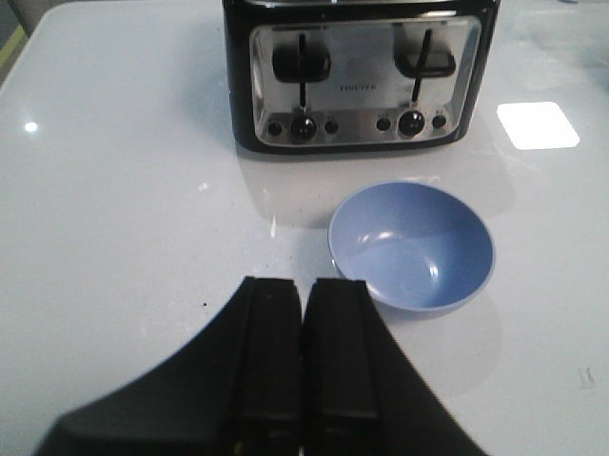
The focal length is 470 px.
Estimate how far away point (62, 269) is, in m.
0.43
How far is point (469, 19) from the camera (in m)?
0.42
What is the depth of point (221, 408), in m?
0.07
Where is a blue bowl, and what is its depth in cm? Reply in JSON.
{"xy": [406, 237], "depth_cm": 44.2}
